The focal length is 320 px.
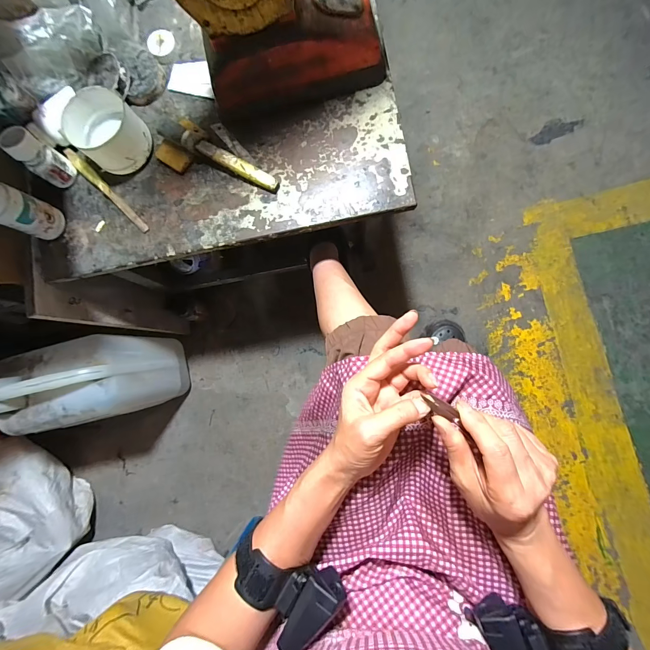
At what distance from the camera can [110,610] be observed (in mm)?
498

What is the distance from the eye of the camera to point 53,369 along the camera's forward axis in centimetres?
56.9

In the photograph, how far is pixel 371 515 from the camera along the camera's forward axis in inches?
13.23

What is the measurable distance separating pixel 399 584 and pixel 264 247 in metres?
0.74

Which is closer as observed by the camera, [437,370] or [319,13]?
[437,370]

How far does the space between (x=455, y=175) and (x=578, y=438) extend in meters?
0.70

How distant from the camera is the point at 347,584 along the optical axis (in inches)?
12.85

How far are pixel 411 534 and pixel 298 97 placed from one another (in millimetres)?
546

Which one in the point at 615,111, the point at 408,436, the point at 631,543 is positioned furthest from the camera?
the point at 615,111

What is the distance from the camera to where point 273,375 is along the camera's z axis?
825 mm

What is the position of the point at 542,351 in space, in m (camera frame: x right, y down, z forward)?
(0.519, 0.062, 0.770)

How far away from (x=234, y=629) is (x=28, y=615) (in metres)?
0.69

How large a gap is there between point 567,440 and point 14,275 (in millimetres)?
1090

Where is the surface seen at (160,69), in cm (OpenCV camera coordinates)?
(-24.3, -37.8, 47.7)

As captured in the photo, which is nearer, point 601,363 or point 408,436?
point 408,436

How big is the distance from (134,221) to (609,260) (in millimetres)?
996

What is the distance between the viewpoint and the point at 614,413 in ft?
2.45

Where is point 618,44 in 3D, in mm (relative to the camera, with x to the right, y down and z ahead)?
(743, -710, 815)

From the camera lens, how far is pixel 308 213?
448 millimetres

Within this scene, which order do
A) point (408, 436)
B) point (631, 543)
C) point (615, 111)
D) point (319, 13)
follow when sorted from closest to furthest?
point (408, 436)
point (319, 13)
point (631, 543)
point (615, 111)

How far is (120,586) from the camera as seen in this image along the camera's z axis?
61.0 cm

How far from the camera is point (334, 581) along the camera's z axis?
0.28 meters
